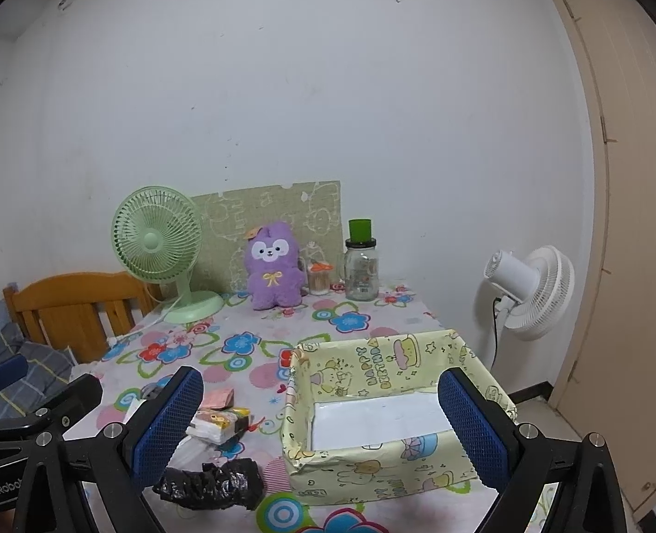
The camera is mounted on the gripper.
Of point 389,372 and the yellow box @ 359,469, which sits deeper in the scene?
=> Point 389,372.
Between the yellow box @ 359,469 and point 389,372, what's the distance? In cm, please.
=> 16 centimetres.
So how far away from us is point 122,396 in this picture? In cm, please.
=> 34 centimetres.
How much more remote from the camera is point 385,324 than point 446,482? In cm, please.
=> 36 centimetres.
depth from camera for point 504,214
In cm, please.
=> 79 centimetres.
